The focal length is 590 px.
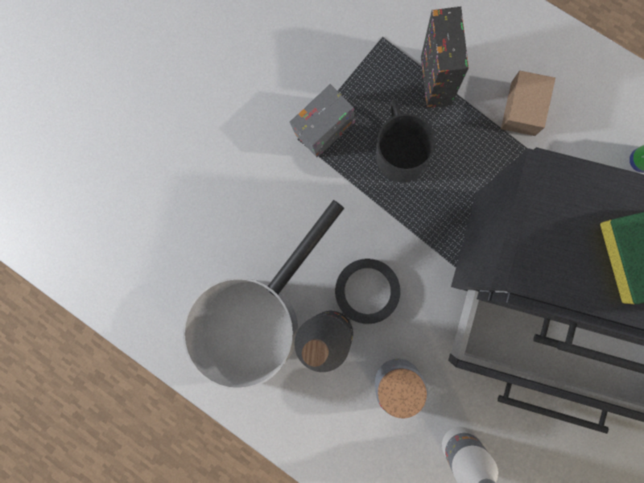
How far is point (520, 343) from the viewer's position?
94.6 cm

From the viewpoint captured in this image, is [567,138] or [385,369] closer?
[385,369]

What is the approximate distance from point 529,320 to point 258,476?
1138 mm

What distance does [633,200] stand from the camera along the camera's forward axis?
0.653 meters

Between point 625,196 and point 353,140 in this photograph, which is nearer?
point 625,196

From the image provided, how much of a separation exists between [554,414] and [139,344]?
0.676 metres

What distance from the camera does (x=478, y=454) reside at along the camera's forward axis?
2.683 ft

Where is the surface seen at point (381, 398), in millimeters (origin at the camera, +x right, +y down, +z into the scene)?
(86, 229, 867)

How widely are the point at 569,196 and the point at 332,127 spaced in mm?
396

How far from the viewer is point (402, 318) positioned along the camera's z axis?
98.4cm

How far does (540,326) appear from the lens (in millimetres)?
946

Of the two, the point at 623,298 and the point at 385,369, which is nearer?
the point at 623,298

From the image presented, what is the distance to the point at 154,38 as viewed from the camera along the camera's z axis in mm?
1054

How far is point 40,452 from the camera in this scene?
183.3 cm

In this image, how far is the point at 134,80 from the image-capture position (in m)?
1.051

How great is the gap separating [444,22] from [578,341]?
53.2cm

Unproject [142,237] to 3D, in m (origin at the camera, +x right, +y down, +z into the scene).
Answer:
(-0.312, -0.008, 1.029)
